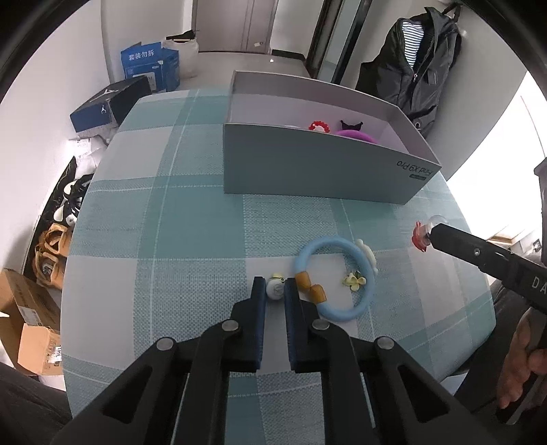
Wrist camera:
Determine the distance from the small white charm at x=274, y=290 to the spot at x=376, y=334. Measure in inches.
3.2 in
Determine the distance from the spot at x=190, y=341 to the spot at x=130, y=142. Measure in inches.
8.0 in
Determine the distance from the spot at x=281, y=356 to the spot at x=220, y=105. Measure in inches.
10.2 in
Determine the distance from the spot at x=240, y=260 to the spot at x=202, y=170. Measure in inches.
3.3 in
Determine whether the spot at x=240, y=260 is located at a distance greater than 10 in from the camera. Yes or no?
no
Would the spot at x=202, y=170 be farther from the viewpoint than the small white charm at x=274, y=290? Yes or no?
yes
